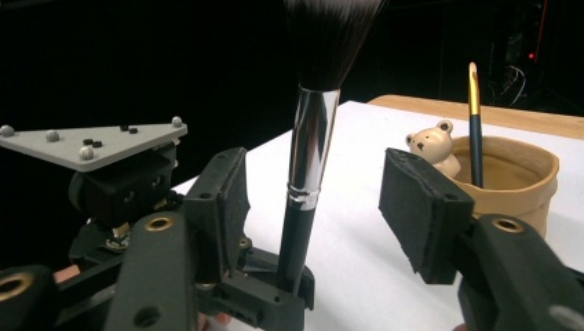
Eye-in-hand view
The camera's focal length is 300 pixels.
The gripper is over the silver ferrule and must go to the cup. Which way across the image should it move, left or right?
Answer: Right.
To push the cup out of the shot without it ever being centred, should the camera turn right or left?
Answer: Left.
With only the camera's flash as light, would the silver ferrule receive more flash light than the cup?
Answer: Yes.
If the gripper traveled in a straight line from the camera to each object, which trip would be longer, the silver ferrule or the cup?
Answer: The cup.
